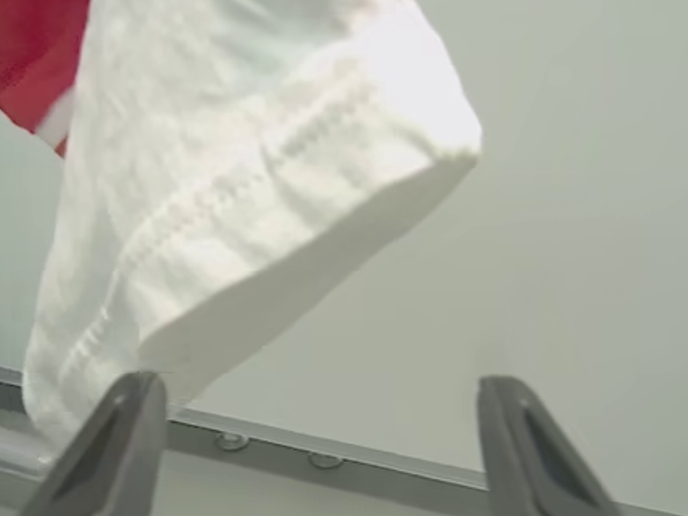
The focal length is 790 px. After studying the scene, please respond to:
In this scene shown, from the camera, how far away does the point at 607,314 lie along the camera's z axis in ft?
2.142

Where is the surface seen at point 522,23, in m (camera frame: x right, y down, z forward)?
(0.126, -0.166, 0.586)

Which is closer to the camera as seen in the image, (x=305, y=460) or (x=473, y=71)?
(x=473, y=71)

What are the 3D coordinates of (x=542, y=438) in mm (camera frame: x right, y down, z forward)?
(24, 22, 95)

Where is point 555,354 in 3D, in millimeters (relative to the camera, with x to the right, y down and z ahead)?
(181, 84, 679)

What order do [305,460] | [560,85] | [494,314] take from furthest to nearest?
1. [305,460]
2. [494,314]
3. [560,85]

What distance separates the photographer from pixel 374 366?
0.734 metres

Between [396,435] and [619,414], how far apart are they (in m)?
0.203

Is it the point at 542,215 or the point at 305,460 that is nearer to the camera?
the point at 542,215

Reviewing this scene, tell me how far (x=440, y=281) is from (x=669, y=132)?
0.208 m

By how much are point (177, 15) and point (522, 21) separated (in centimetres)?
51.2

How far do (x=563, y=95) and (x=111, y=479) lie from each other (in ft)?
1.847

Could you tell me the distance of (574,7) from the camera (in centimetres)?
57.3

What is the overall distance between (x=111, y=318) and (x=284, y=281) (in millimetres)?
32

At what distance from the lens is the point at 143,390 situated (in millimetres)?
100

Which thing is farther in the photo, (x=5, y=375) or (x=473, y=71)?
(x=5, y=375)

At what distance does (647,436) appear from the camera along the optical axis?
68.6cm

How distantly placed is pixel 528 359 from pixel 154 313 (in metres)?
0.604

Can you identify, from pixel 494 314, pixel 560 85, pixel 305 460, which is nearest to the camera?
pixel 560 85

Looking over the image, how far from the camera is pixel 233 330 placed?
0.405 feet

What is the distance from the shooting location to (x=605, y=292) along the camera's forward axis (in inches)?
25.49

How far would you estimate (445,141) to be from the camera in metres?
0.105

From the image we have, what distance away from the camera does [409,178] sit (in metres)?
0.106
